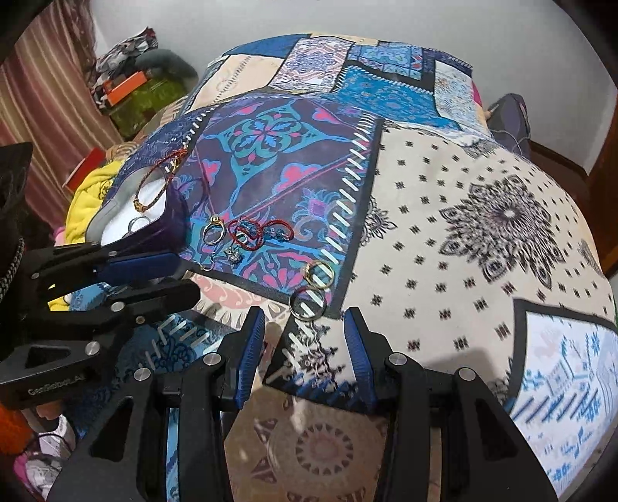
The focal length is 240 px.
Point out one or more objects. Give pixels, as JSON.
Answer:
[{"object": "gold ring", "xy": [319, 274]}, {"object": "dark bag", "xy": [510, 116]}, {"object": "silver ring", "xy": [307, 303]}]

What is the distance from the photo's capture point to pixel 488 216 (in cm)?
12.0

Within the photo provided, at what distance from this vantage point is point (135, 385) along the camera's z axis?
0.186 ft

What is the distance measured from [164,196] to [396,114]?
39.2 centimetres

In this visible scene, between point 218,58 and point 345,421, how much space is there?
2.731 ft

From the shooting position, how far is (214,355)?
79 mm

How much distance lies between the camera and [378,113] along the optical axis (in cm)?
34.5

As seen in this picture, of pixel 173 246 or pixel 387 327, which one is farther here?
pixel 173 246

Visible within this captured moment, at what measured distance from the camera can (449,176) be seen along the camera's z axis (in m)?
0.161

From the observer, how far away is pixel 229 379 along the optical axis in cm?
7.0

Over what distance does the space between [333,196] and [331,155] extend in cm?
4.0

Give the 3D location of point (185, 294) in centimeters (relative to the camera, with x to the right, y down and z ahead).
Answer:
(-6.3, 2.1, 11.9)

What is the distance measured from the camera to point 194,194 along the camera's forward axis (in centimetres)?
20.5

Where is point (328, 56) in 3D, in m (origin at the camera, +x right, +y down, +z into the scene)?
(0.070, -0.515, 0.455)

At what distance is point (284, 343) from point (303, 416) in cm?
4.4

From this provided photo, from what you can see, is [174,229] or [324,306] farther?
[174,229]

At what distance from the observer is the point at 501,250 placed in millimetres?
97

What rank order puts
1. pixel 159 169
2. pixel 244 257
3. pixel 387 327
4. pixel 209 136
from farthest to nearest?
pixel 209 136
pixel 159 169
pixel 244 257
pixel 387 327
